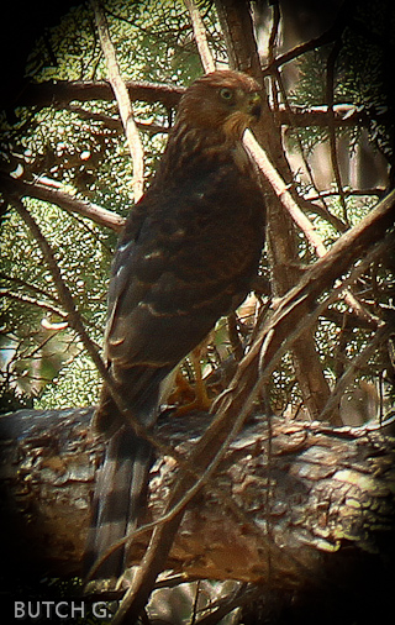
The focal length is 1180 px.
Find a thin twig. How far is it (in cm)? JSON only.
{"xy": [293, 208], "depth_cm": 86.0}
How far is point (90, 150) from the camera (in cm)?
110.4
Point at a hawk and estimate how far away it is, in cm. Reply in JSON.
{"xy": [173, 282], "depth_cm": 91.9}
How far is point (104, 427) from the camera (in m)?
0.858
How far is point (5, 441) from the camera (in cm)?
94.9
